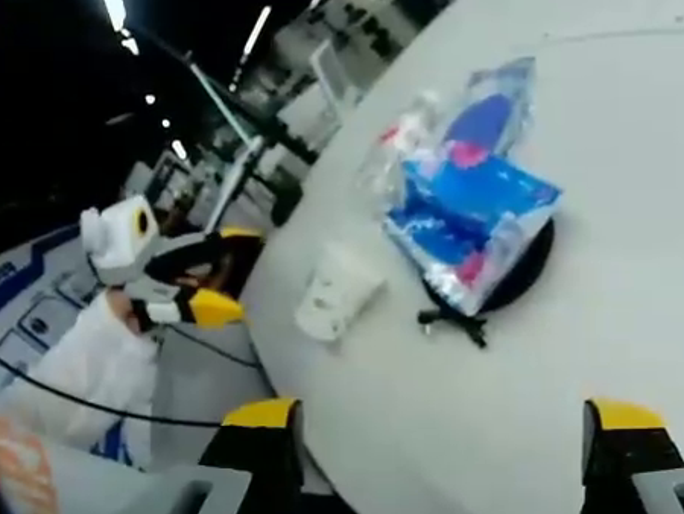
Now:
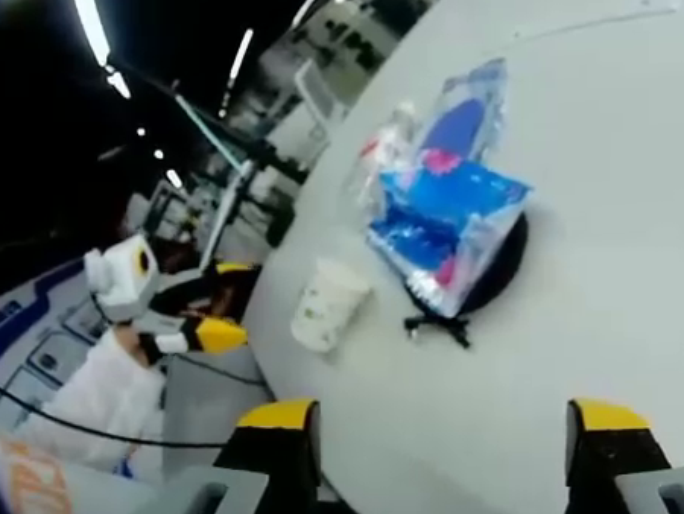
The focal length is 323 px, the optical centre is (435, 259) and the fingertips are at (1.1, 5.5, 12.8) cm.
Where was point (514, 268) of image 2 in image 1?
[538, 270]
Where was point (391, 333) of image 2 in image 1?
[403, 327]
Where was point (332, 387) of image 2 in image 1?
[334, 378]
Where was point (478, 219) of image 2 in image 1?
[510, 219]
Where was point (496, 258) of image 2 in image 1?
[521, 259]
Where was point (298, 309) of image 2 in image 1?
[306, 297]
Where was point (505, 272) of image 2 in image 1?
[529, 274]
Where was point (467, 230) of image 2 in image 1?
[497, 228]
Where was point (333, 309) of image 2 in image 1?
[346, 300]
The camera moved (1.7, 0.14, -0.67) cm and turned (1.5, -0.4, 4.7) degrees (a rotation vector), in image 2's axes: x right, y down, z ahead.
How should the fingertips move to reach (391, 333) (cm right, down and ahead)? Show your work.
Same point in image 1: (403, 327)
Lens distortion: small
Without the rotation = (403, 327) rotated by (-1.5, 0.4, -4.7) degrees = (411, 338)
Parallax in x = 411 - 391 = 20 px
Pixels from centre = 411 - 435 = -24 px
Depth = (focal length * move right - pixels from centre * move ahead) / parallax = (323 * 1.7 - (-24) * (-0.67)) / 20 = (549.1 - 16.08) / 20 = 533.02 / 20 = 26.7 cm
Right of the camera: about -3.7 cm
Down from the camera: about 6.3 cm
From the fingertips = (right, down, depth) - fingertips = (-3.7, 6.3, 26.7) - (1.1, 5.5, 12.8) = (-4.8, 0.8, 13.9) cm
Between the fingers? no
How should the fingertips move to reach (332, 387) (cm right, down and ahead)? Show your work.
Same point in image 1: (334, 378)
Lens distortion: too large to triangulate
Depth by eye: about 29.8 cm
Right of the camera: about -10.5 cm
Down from the camera: about 13.0 cm
From the fingertips = (right, down, depth) - fingertips = (-10.5, 13.0, 29.8) - (1.1, 5.5, 12.8) = (-11.6, 7.5, 17.0) cm
Between the fingers? no
